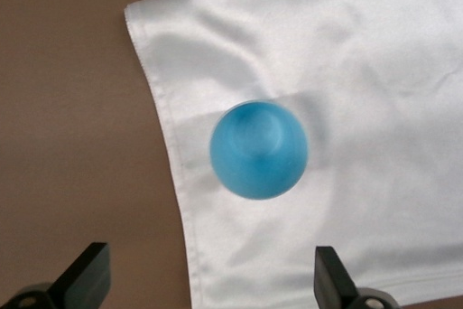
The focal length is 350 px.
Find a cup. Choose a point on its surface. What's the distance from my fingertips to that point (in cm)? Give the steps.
Where the fingertips would meet: pixel (212, 261), depth ≈ 16.4 cm
Cup: pixel (259, 150), depth ≈ 25.8 cm
Forward = object depth − fingertip depth = 25.8 − 16.4 = 9.4 cm
Right of the fingertips ≈ 2.8 cm
Down from the fingertips ≈ -4.7 cm
Total distance = √(forward² + right² + down²) = √(9.4² + 2.8² + (-4.7)²) = 10.9 cm
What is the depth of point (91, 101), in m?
0.349
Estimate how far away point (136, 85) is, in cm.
34.6
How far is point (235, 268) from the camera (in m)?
0.354
